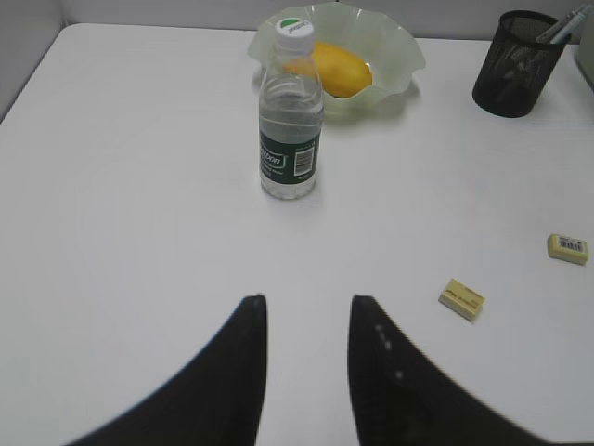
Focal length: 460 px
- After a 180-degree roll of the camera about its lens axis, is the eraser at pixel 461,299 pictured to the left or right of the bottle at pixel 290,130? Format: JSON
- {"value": "left"}
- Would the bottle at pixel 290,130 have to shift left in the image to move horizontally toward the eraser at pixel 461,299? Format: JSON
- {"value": "no"}
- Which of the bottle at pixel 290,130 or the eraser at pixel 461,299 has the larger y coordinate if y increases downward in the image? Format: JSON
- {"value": "the eraser"}
